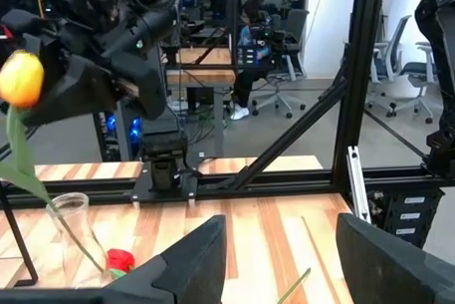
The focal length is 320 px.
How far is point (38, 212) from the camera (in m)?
0.600
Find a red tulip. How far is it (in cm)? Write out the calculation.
Pixel: (118, 259)
Edges: (106, 267), (131, 254)
Span in the image = sqrt((131 - 106)^2 + (267 - 254)^2) = 28 px
Actual span: about 3.8 cm
Distance from the camera = focal length * actual span / span in the image = 320 * 3.8 / 28 = 43.4 cm
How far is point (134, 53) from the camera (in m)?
0.343
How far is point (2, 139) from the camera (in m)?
2.850
